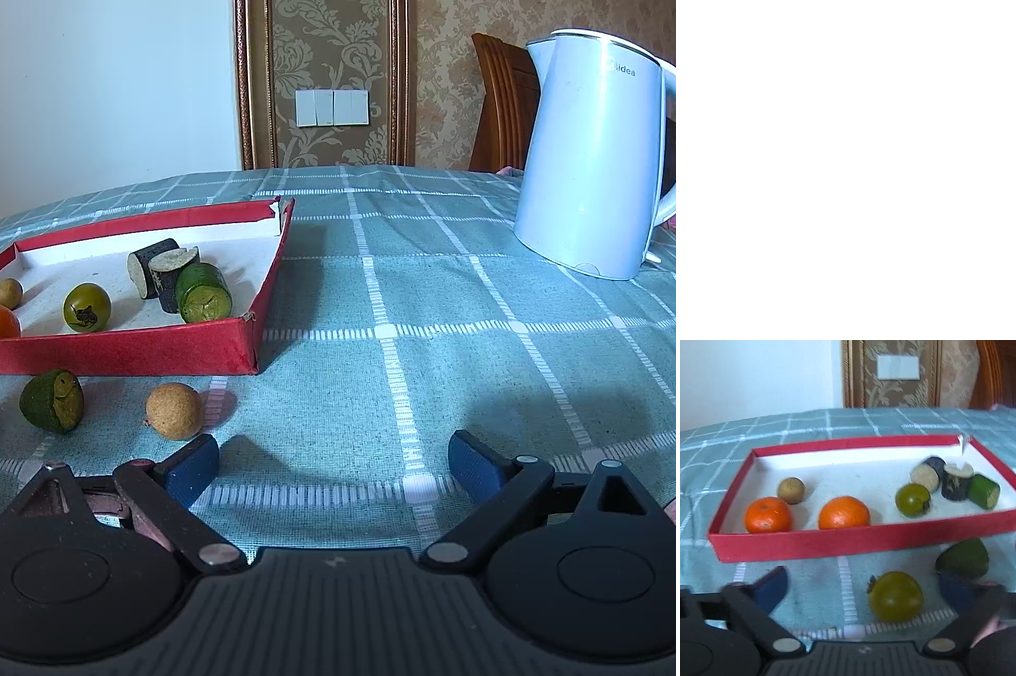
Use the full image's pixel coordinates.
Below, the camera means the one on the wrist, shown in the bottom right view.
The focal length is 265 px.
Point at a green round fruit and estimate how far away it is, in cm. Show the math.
Pixel: (911, 500)
Edges: (895, 504), (931, 496)
Apparent span = sqrt((931 - 895)^2 + (504 - 496)^2) = 37 px
Actual span ≈ 3.5 cm
Distance = focal length * actual span / apparent span = 265 * 3.5 / 37 = 25.1 cm
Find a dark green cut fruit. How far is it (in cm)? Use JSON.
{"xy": [963, 558], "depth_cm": 18.1}
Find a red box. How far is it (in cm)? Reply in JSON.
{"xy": [871, 541], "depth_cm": 20.7}
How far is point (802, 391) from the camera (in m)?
0.84
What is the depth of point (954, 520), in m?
0.21
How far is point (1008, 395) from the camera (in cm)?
101.8
